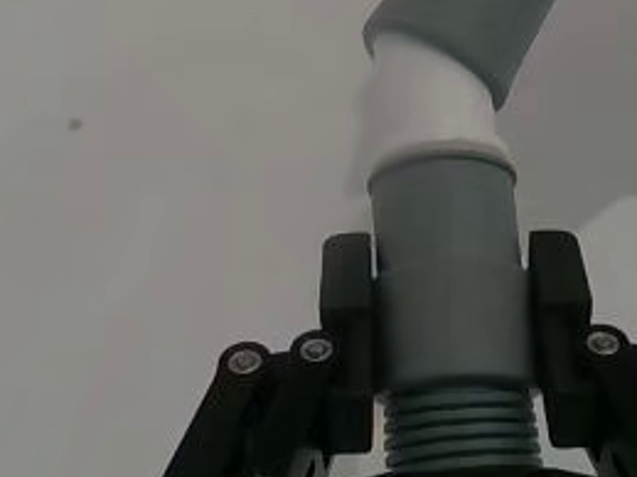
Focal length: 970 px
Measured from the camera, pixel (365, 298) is 14.8cm away.
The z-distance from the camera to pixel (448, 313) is 14.4cm.
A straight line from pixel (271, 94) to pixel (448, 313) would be 17.9cm long.
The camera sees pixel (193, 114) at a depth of 31.2cm.
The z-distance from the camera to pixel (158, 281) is 28.5cm.
